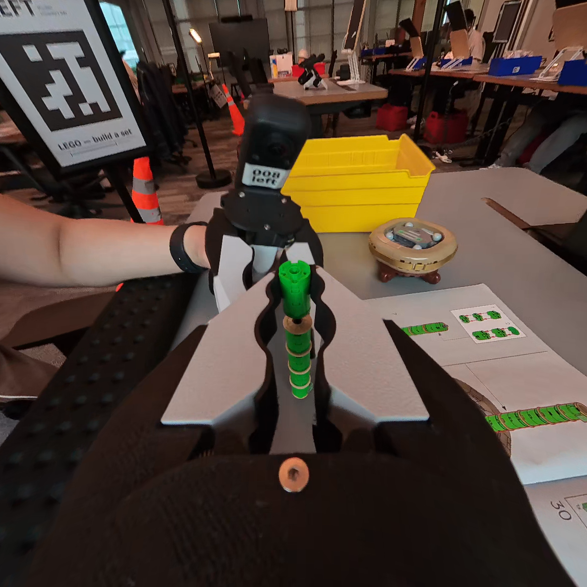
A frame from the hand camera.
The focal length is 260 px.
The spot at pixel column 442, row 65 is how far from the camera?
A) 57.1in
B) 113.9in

B) 113.9in

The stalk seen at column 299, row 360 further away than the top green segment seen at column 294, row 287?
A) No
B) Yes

B) Yes

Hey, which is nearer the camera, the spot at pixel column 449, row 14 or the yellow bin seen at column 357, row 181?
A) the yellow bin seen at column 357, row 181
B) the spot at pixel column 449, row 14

A) the yellow bin seen at column 357, row 181

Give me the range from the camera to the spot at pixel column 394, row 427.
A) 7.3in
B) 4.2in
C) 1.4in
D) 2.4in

D) 2.4in

